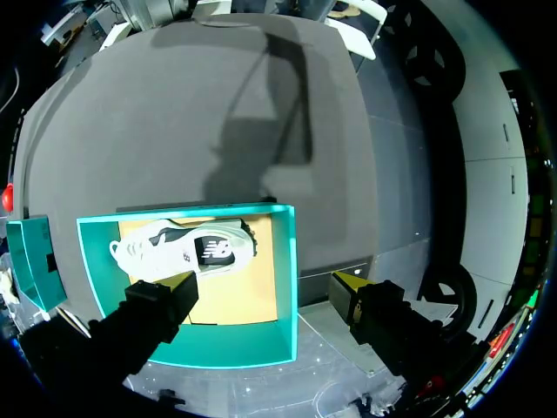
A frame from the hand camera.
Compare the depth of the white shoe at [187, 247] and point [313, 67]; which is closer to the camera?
the white shoe at [187, 247]
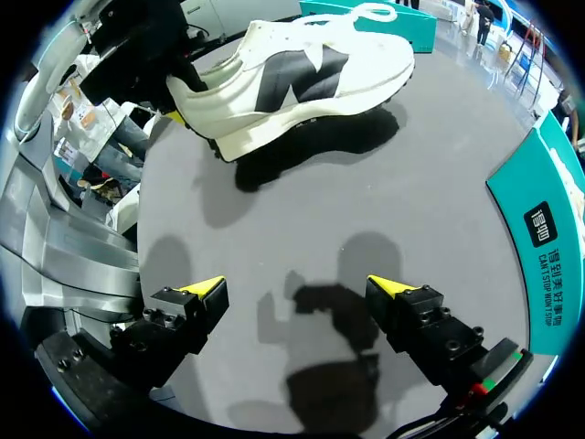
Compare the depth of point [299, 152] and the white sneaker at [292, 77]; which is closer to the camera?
the white sneaker at [292, 77]
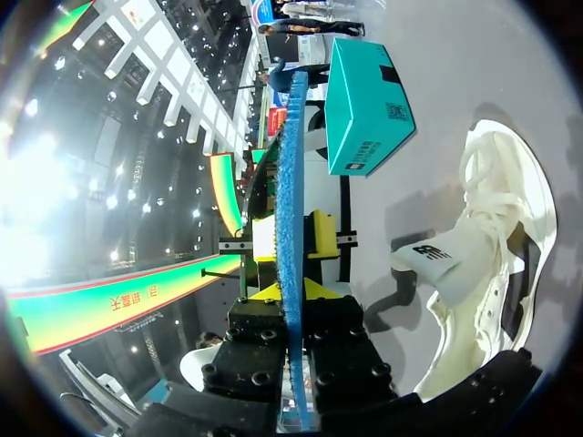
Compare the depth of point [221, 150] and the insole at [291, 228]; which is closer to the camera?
the insole at [291, 228]
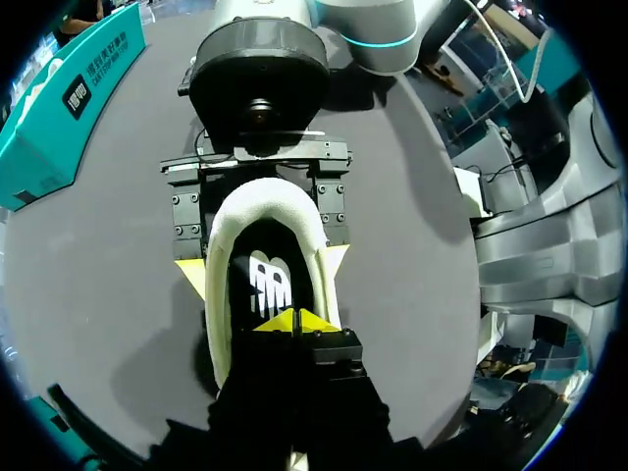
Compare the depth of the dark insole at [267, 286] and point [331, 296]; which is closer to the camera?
point [331, 296]
